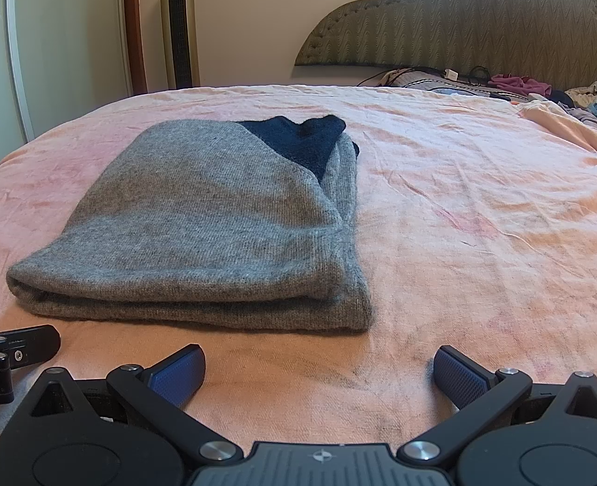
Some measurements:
How far is the spot at pixel (489, 441) to the spot at pixel (495, 14)?
a) 0.369 meters
b) 0.771 meters
c) 1.611 meters
d) 3.365 meters
c

What's the range from the camera to the spot at pixel (489, 441)?
a) 0.030 meters
b) 0.148 meters
c) 0.087 meters
d) 0.052 meters
d

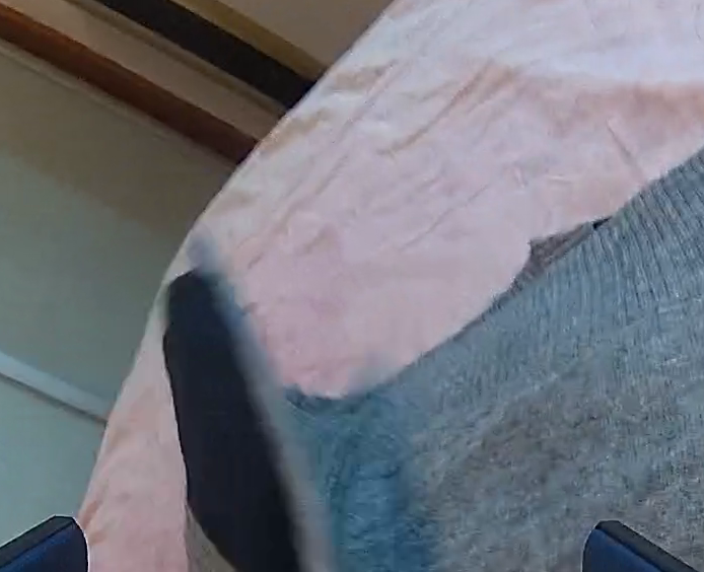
How far is the spot at pixel (323, 87) to the spot at pixel (674, 307)?
a) 0.538 meters
b) 0.340 meters
a

What's the range from the camera to the spot at pixel (362, 231)?
a) 0.456 meters
b) 0.320 meters
a

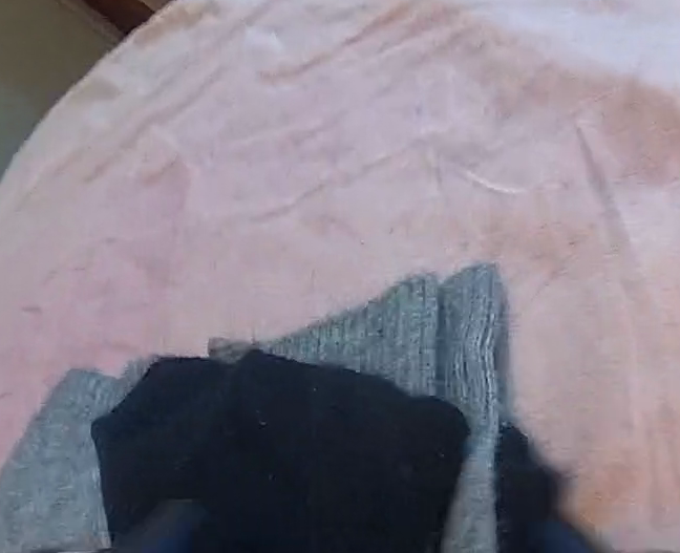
How far is the spot at pixel (271, 326) to the spot at pixel (383, 106)?
a) 0.048 meters
b) 0.024 meters
c) 0.093 meters
d) 0.012 meters
c

What's the range from the camera to the spot at pixel (444, 19)?
a) 0.589 meters
b) 0.289 meters
b

